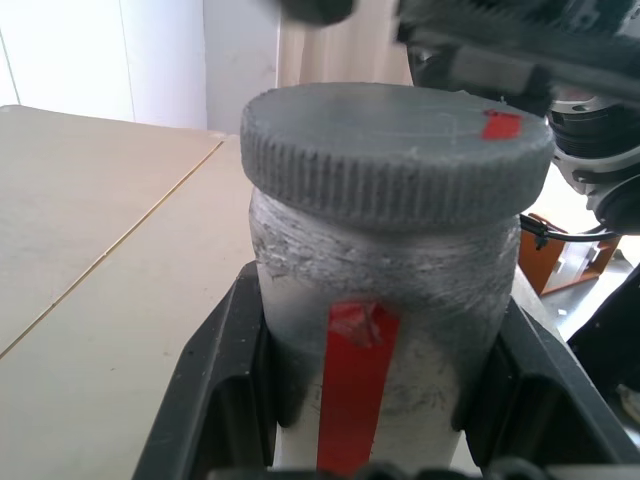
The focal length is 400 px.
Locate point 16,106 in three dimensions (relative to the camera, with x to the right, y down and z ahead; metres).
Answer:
(-0.553, -0.246, 0.708)

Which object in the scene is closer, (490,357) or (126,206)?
(490,357)

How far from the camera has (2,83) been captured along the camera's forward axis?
66.6 centimetres

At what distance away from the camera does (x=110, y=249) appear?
0.34 meters

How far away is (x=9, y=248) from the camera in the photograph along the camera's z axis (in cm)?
32.3

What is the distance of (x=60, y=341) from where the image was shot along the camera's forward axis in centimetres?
24.7

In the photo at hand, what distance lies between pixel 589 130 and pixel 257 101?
218 mm

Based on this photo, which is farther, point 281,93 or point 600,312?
point 600,312

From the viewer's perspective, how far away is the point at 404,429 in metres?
0.07

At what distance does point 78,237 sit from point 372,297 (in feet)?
1.21

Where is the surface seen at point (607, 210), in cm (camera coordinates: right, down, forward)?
(17.8, -1.9, 24.1)

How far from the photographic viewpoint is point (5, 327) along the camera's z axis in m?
0.25

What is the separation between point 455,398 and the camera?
2.56 inches

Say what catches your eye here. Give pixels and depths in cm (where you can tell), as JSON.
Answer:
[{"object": "jar", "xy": [380, 299], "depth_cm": 5.4}, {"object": "lid", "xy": [395, 151]}]

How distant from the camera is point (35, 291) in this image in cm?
28.4

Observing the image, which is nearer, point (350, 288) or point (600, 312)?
point (350, 288)
